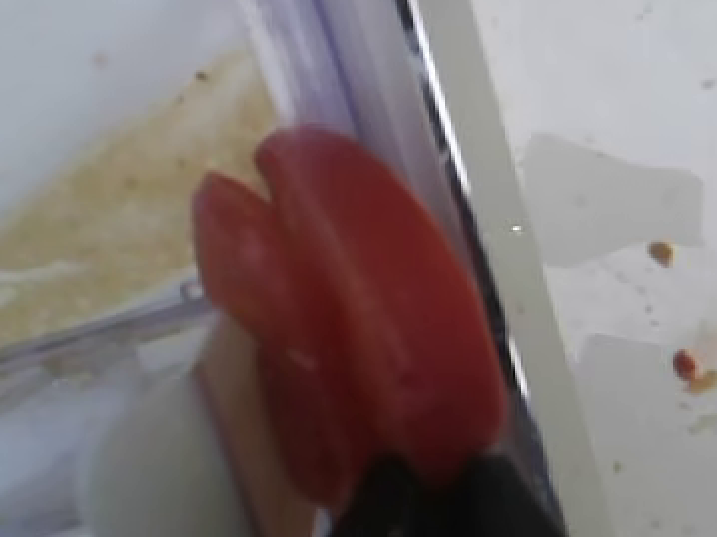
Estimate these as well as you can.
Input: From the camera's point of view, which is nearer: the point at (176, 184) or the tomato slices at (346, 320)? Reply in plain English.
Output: Should be the tomato slices at (346, 320).
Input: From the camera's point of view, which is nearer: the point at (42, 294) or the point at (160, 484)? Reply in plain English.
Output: Should be the point at (160, 484).
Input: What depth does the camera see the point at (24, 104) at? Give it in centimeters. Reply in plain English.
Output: Approximately 15.4 centimeters.
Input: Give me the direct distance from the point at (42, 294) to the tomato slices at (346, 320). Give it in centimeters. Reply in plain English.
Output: Roughly 6.6 centimeters.
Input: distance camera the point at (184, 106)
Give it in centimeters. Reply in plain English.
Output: Looks like 15.3 centimeters.
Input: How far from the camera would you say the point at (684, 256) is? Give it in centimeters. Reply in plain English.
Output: The camera is 15.5 centimeters from the point at (684, 256).
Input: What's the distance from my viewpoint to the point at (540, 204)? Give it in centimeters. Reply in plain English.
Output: Estimated at 15.3 centimeters.
